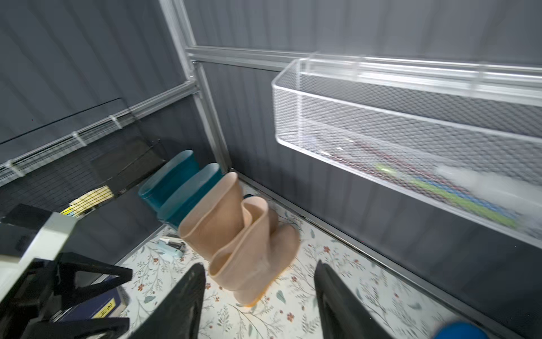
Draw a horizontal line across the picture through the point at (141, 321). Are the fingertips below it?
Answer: No.
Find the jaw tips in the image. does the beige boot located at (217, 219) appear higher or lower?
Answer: Higher.
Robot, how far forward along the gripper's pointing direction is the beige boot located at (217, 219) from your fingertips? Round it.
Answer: Around 0.25m.
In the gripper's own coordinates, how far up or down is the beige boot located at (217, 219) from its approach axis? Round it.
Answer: Down 0.18m.
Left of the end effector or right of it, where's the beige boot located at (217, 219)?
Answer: Left.
